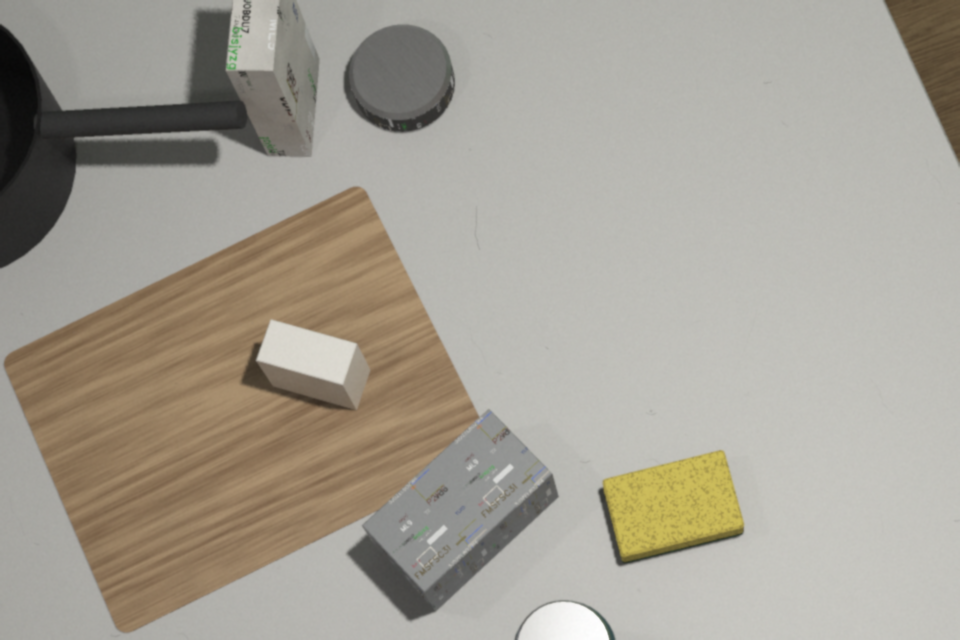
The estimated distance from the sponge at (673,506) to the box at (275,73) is 0.45 m.
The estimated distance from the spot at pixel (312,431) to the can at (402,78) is 0.30 m.
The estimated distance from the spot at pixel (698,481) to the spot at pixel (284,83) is 0.44 m.
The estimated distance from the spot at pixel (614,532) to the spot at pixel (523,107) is 0.37 m.
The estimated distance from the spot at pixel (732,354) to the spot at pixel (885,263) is 0.14 m.
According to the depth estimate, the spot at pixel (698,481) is 1.74 m from the camera.
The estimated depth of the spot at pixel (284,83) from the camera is 1.76 m.
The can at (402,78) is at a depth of 1.86 m.
